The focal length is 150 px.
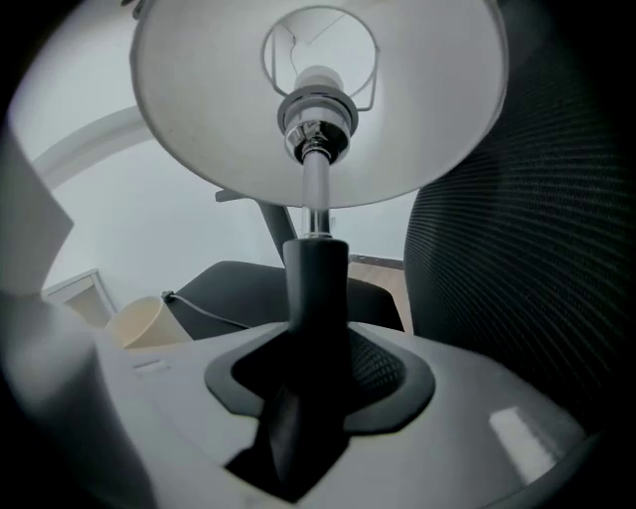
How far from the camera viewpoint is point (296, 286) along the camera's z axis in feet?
0.256

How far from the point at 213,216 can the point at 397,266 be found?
129.0cm

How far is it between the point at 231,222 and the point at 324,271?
94.7cm

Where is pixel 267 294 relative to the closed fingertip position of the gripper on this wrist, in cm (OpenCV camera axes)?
(-7.3, 1.5, 11.0)

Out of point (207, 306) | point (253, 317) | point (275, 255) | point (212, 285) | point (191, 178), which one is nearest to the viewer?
point (253, 317)

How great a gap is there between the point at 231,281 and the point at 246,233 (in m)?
0.723

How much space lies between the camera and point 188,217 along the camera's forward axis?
0.663 metres

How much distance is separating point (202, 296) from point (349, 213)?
1.017 meters

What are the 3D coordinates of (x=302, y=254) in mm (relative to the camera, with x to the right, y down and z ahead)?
(-9, 2, 76)

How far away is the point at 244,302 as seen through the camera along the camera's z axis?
206mm

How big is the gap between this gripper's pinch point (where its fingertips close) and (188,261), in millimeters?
931

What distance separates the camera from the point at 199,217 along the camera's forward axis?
2.305 ft

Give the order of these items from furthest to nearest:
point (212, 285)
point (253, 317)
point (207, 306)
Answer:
point (212, 285) > point (207, 306) > point (253, 317)

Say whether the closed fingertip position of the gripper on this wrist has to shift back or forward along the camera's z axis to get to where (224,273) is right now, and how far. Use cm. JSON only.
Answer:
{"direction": "forward", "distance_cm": 18.5}

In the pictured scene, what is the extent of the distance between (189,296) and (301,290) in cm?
30.9

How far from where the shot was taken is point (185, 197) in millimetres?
638

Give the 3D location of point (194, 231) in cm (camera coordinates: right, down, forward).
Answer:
(-70.7, -10.8, 69.1)

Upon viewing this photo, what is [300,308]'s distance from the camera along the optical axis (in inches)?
3.07

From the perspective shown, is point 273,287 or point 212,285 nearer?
point 273,287

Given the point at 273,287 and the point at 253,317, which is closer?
the point at 253,317

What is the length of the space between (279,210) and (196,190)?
78.6 centimetres

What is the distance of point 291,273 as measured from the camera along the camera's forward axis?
0.079m

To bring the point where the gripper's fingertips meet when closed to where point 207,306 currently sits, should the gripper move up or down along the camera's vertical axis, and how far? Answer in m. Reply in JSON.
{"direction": "down", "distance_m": 0.041}

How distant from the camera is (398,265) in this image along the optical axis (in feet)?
3.454

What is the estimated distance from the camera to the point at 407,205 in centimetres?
80.7

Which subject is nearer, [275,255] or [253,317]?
[253,317]

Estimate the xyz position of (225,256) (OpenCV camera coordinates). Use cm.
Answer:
(-57.8, 3.9, 81.9)
